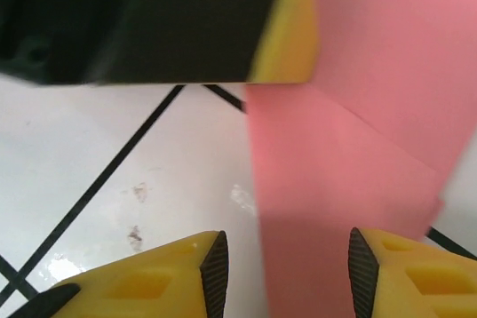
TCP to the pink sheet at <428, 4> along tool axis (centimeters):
9
